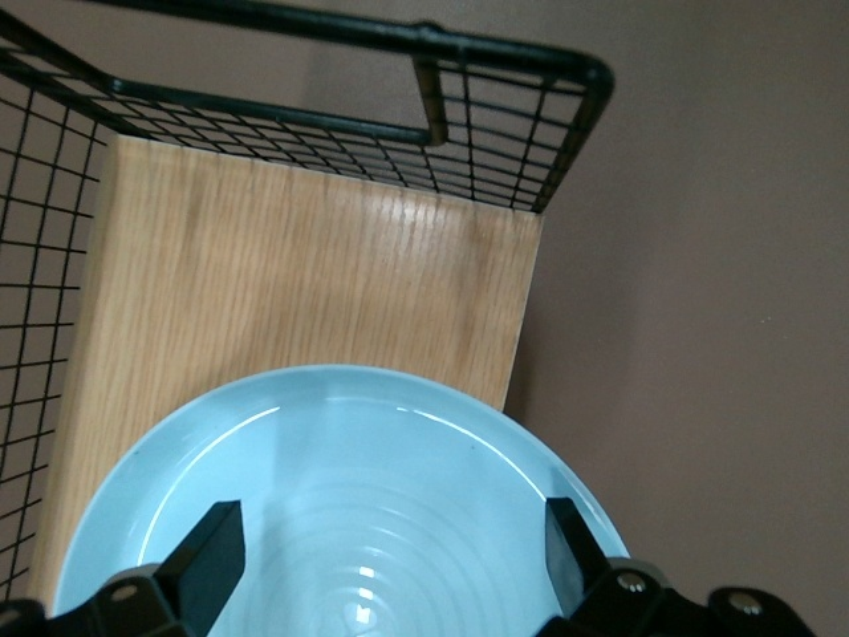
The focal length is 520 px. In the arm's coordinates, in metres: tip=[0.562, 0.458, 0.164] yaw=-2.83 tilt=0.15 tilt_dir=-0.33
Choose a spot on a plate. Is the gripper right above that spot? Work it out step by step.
Plate: pixel (390, 491)
Going straight down, the gripper lands at: (394, 507)
Error right in the picture ~ 0.000 m
Error up in the picture ~ 0.006 m
Picture right, in the arm's axes = (cos(yaw), sin(yaw)) = (cos(-2.83), sin(-2.83)) = (-0.952, -0.307)
Picture up, in the arm's axes = (-sin(yaw), cos(yaw)) = (0.307, -0.952)
Move = error right * picture right + error up * picture up = 0.000 * (-0.952, -0.307) + 0.006 * (0.307, -0.952) = (0.002, -0.006) m
New position = tip + move = (0.562, 0.458) + (0.002, -0.006) = (0.564, 0.452) m
Distance to move = sqrt(0.002**2 + (-0.006)**2) = 0.006 m
Lined up (within 0.02 m)? 0.006 < 0.02, so yes
